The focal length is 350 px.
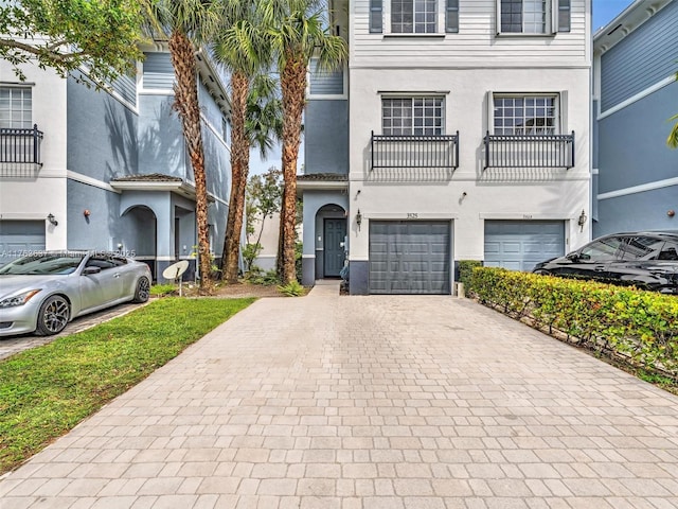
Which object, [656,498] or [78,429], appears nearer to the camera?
[656,498]

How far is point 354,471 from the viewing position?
2.54 meters

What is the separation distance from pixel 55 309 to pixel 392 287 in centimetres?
815

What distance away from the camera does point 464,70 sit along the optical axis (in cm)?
1050

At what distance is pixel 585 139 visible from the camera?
10.3 meters

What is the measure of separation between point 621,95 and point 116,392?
59.0 ft

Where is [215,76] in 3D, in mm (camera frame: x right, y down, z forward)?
(-5530, -7951, 15602)

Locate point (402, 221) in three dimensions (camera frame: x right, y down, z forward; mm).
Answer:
(1950, -1033, 10773)

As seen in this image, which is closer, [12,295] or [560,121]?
[12,295]

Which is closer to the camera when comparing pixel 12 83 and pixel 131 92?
pixel 12 83

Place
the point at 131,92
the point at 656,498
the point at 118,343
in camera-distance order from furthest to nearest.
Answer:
the point at 131,92, the point at 118,343, the point at 656,498

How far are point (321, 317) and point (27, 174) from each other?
9784 mm

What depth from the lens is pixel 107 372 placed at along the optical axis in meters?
4.39

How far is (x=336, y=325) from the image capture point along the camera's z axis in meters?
7.05

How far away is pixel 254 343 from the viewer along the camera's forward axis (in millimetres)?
5812

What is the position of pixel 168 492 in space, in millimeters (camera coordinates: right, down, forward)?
(-1134, 1586, 2322)

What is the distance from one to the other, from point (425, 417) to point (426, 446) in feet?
1.62

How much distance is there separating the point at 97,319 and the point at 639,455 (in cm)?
892

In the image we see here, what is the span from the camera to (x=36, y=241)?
10.4 metres

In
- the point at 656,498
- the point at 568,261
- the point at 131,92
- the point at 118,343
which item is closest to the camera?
the point at 656,498

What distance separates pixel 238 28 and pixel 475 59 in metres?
7.04

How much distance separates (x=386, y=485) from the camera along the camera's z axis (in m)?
2.41

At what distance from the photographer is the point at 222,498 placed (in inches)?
88.7
